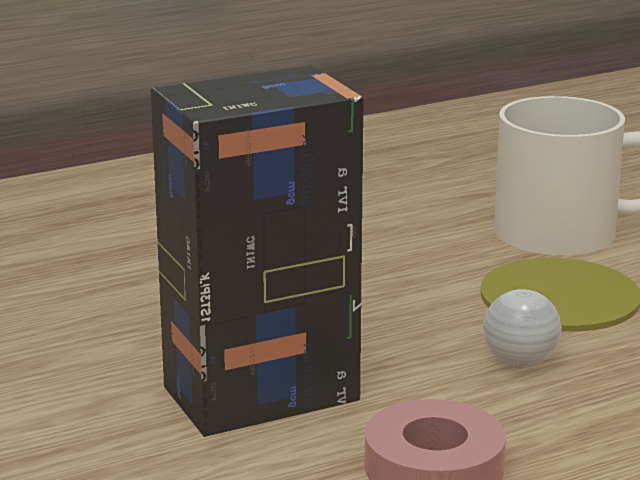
sensor-to-box located at [259, 245] distance ... 78.4 cm
sensor-to-coaster located at [569, 290] distance ... 96.4 cm
sensor-to-ball located at [522, 328] distance ... 85.7 cm
sensor-to-surface at [295, 168] distance ... 77.7 cm
sensor-to-surface at [332, 189] distance ... 79.0 cm
sensor-to-surface at [397, 451] distance ... 76.2 cm
the surface at [327, 262] z distance from camera ... 80.5 cm
real distance the ball located at [522, 328] to the coaster located at [569, 290] ... 11.6 cm
